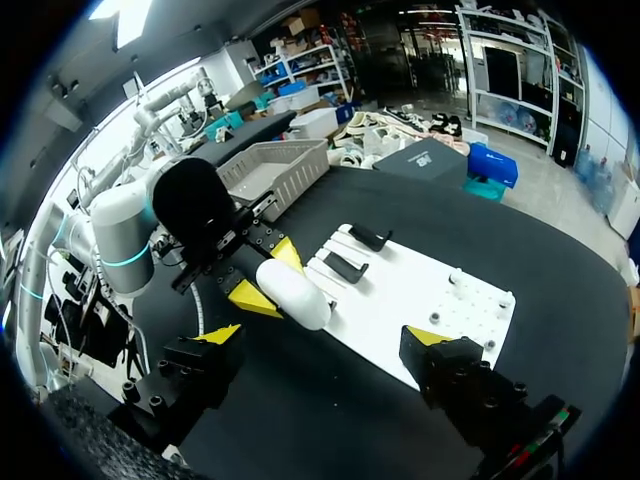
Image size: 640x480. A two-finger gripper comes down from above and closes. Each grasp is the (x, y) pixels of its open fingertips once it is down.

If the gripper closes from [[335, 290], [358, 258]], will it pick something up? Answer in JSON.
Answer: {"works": true}

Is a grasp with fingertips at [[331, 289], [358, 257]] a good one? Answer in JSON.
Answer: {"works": true}

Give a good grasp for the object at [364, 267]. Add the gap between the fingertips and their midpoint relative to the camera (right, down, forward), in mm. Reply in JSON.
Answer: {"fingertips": [[338, 285], [355, 262]], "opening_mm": 41, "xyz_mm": [31, 30, 285]}

